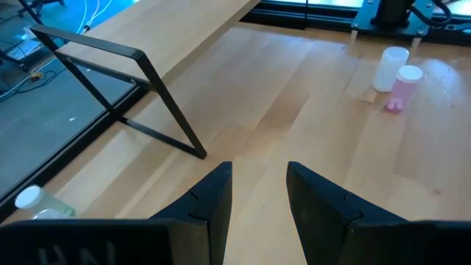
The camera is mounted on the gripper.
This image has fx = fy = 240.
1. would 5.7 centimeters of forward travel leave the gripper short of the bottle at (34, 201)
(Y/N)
Y
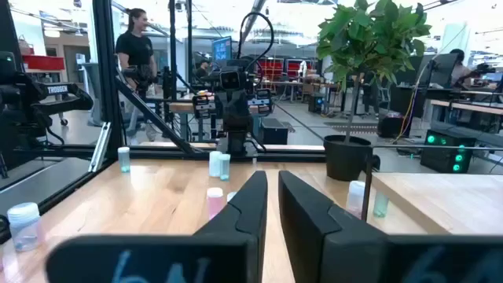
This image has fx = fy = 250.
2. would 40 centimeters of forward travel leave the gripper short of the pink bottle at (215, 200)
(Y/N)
N
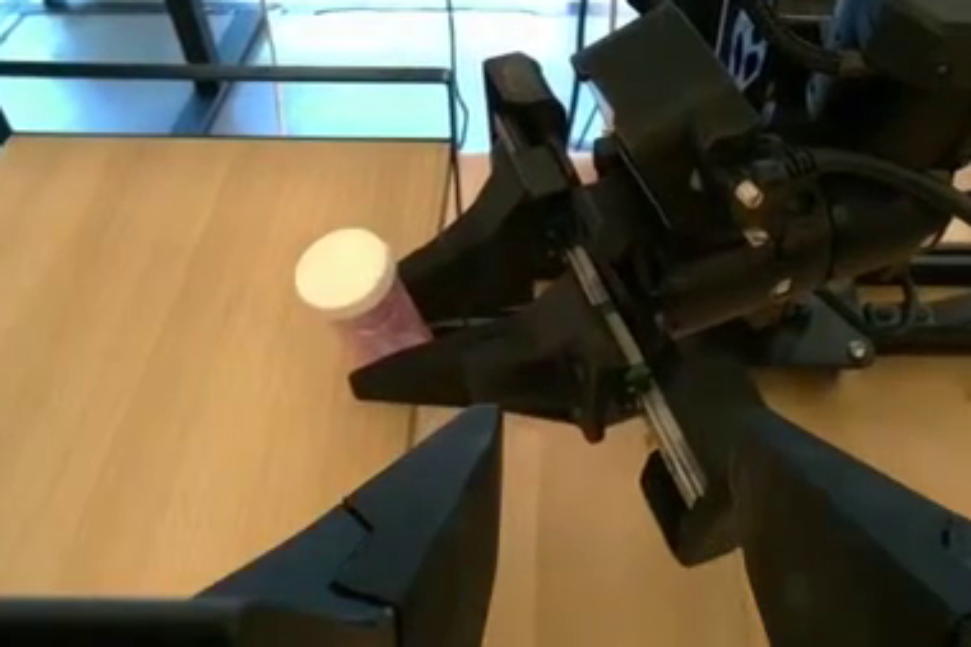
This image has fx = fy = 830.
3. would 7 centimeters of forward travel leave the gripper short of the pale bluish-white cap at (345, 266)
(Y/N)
Y
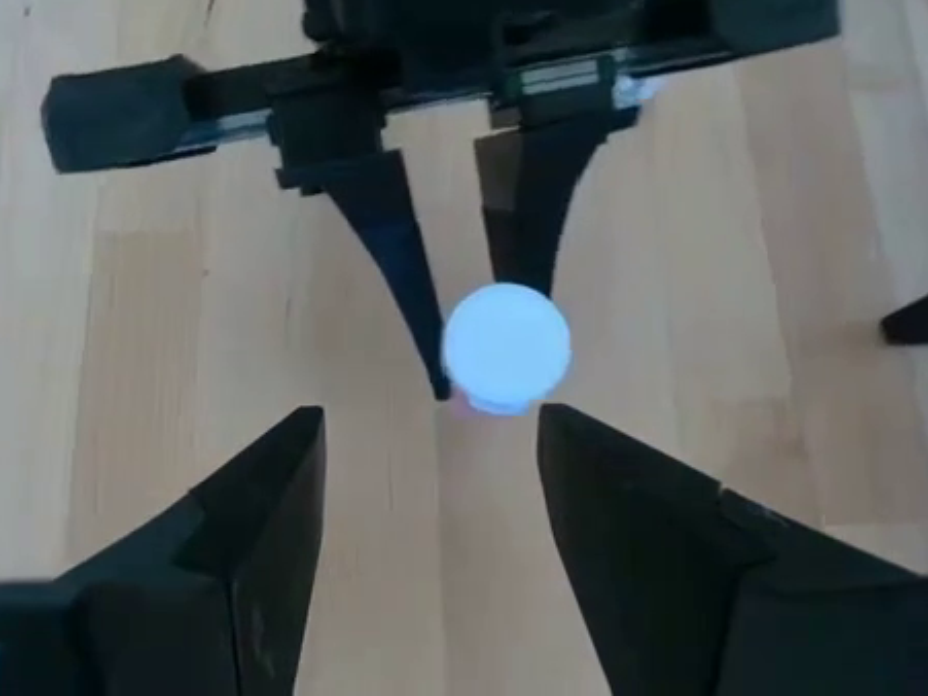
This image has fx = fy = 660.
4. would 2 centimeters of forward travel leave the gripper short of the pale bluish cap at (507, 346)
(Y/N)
Y
